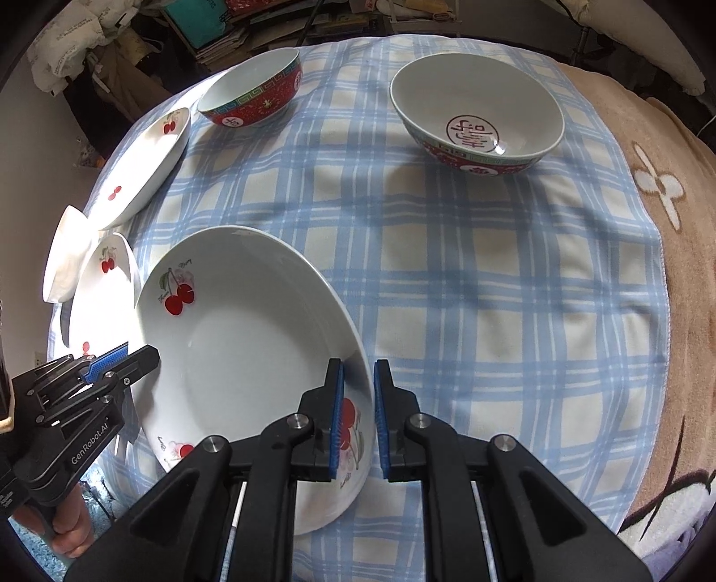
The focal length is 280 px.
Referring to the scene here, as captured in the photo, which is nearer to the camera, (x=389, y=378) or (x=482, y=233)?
(x=389, y=378)

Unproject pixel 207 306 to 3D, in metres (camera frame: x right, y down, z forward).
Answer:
(-0.101, 0.006, 0.168)

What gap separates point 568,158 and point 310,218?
20.5 centimetres

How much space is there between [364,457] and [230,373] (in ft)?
0.333

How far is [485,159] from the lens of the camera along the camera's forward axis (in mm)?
119

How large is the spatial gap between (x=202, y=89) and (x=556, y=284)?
0.508 m

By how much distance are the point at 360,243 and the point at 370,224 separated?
0.55 inches

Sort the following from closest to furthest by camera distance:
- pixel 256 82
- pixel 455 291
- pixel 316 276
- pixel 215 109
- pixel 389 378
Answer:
pixel 389 378, pixel 316 276, pixel 455 291, pixel 215 109, pixel 256 82

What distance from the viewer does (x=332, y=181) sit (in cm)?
18.5

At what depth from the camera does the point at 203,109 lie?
191mm

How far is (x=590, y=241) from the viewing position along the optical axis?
13.2 centimetres

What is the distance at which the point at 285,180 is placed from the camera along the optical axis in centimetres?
19.1

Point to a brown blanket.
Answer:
(671, 224)

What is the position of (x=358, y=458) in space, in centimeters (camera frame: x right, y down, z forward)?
(0.1, 7.2, 10.9)

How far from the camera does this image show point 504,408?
0.127m

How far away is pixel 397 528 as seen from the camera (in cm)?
12.2

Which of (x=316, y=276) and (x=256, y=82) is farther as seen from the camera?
(x=256, y=82)

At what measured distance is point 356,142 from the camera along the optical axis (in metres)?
0.189
